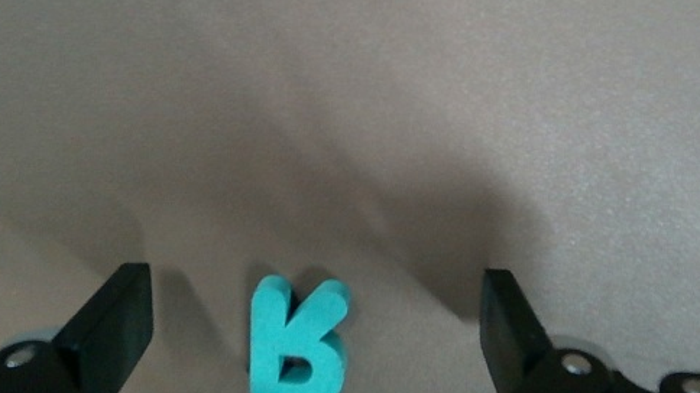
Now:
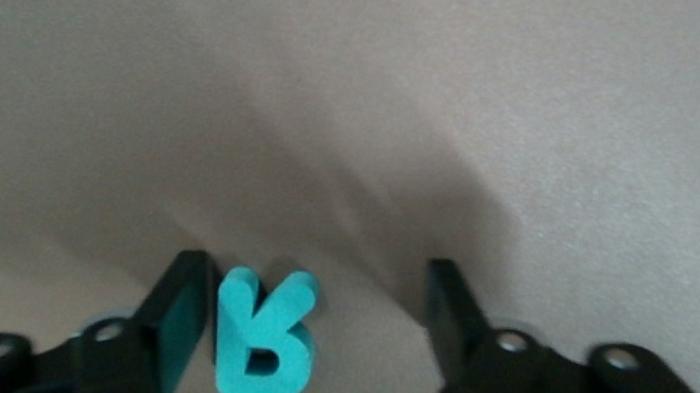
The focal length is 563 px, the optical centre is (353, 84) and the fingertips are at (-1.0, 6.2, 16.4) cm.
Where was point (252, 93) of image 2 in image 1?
[282, 103]
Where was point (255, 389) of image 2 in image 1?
out of view
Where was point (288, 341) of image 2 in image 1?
[321, 349]
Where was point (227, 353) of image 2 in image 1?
[261, 360]
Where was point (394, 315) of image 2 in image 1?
[425, 323]
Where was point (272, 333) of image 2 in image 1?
[305, 341]
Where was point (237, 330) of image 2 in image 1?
[271, 338]
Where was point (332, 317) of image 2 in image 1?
[364, 326]
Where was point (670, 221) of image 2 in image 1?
out of view
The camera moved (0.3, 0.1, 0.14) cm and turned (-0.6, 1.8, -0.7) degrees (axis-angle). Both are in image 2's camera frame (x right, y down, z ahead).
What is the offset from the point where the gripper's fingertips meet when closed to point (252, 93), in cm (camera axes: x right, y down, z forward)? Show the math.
Same point in image 1: (282, 103)
Lens distortion: small
Corrected for the turn = (282, 103) rotated by (0.6, -1.8, 0.7) degrees = (264, 96)
Disparity in x = 264 - 252 = 12 px
Pixels from centre = 264 - 353 = -89 px
Depth = (focal length · move right - pixels from centre · move ahead) / disparity = (563 · 0.3 - (-89) · 0.14) / 12 = (168.9 - (-12.46)) / 12 = 181.36 / 12 = 15.1 cm
Right of the camera = (x - centre x) · depth / focal length = (252 - 353) · 15.1 / 563 = -2.7 cm
Down from the camera = (y - centre y) · depth / focal length = (93 - 84) · 15.1 / 563 = 0.2 cm
From the fingertips = (right, down, depth) - fingertips = (-2.7, 0.2, 15.1) - (-1.0, 6.2, 16.4) = (-1.7, -6.0, -1.3) cm
Between the fingers? no
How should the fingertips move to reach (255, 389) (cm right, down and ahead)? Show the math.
Same point in image 1: out of view, so can't triangulate
Depth by eye ≈ 14.5 cm
Right of the camera = (x - centre x) · depth / focal length = (255 - 353) · 14.5 / 563 = -2.5 cm
Down from the camera = (y - centre y) · depth / focal length = (389 - 84) · 14.5 / 563 = 7.9 cm
From the fingertips = (right, down, depth) - fingertips = (-2.5, 7.9, 14.5) - (-1.0, 6.2, 16.4) = (-1.5, 1.7, -1.9) cm
Between the fingers? maybe
